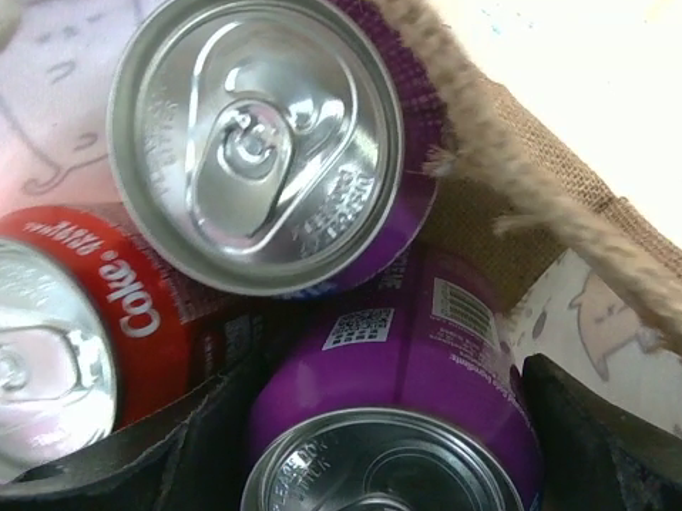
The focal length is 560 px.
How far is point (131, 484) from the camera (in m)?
0.074
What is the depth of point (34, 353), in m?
0.112
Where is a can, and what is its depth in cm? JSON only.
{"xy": [392, 497], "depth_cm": 9.7}
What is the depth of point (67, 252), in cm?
11.0
